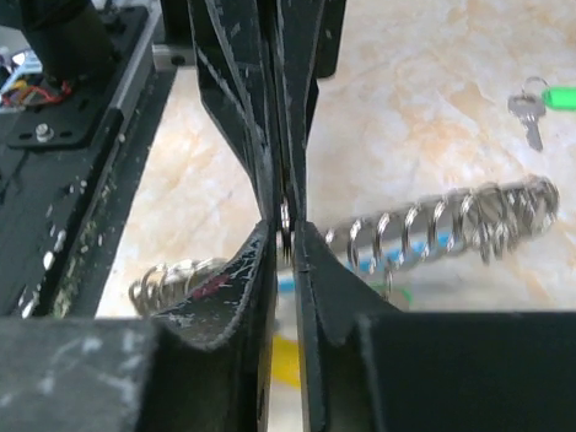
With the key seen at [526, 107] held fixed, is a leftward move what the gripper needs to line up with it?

no

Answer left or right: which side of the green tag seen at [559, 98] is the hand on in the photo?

left

